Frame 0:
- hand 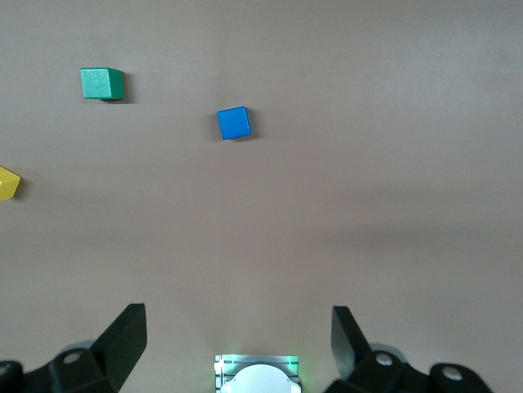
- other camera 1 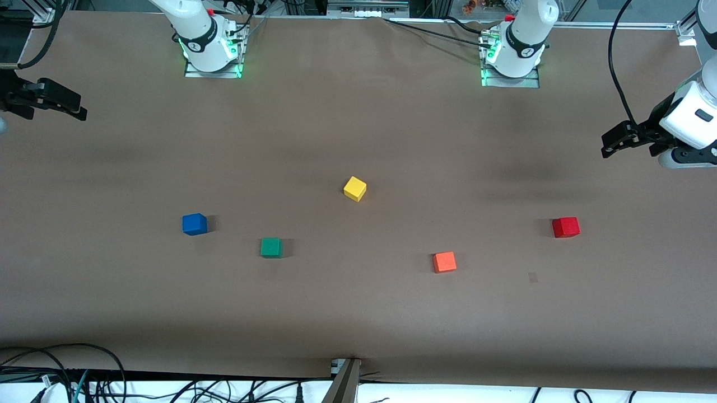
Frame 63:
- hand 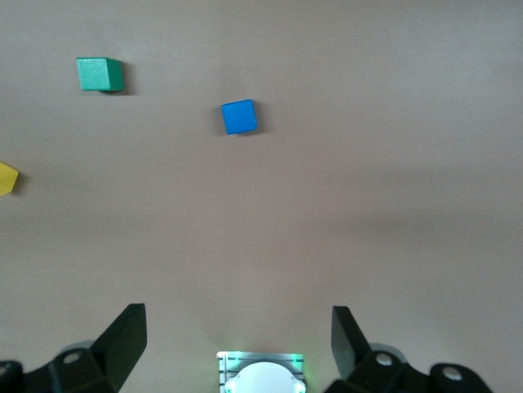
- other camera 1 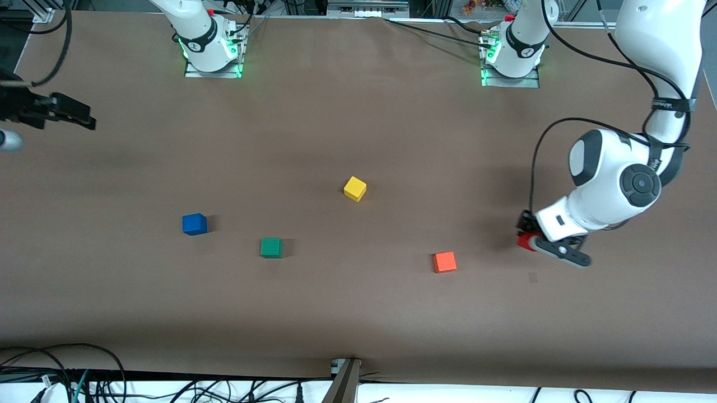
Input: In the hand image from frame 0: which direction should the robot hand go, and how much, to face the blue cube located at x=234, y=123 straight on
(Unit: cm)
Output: 3.5 centimeters left and 14.3 centimeters up
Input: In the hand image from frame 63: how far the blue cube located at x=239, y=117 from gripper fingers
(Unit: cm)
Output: roughly 40.5 centimeters
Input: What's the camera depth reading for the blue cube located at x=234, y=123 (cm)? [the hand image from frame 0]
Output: roughly 54.9 centimeters
